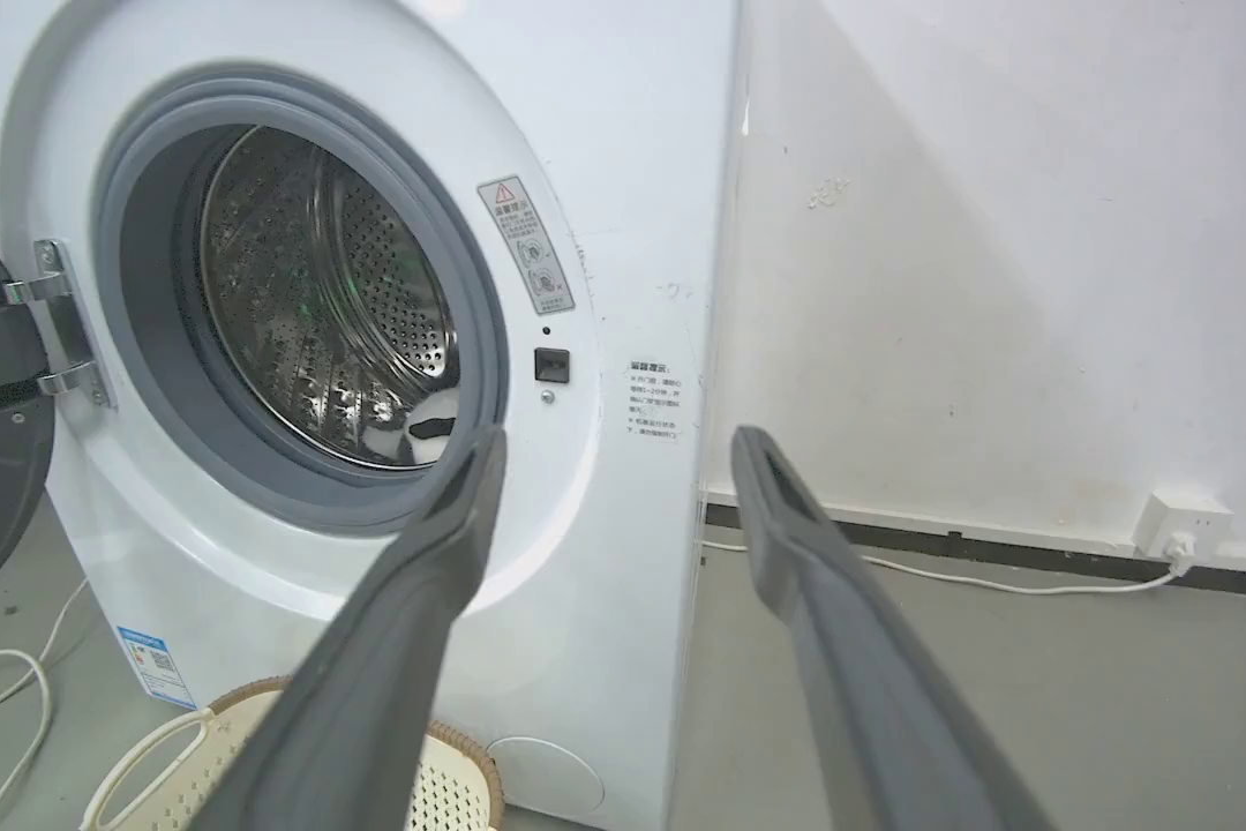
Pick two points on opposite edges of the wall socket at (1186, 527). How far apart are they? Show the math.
Real size ~ 13.5 cm
Edge pixels: (1138, 522), (1230, 532)
Size in pixels = sqrt((1230 - 1138)**2 + (532 - 522)**2) = 93 px
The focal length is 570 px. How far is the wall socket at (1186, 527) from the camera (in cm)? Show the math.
Depth = focal length * real size / size in pixels = 570 * 13.5 / 93 = 82.7 cm
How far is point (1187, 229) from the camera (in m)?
0.686
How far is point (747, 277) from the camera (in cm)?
80.6
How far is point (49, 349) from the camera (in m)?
0.465
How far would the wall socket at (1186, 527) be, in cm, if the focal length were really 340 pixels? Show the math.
Depth = focal length * real size / size in pixels = 340 * 13.5 / 93 = 49.4 cm
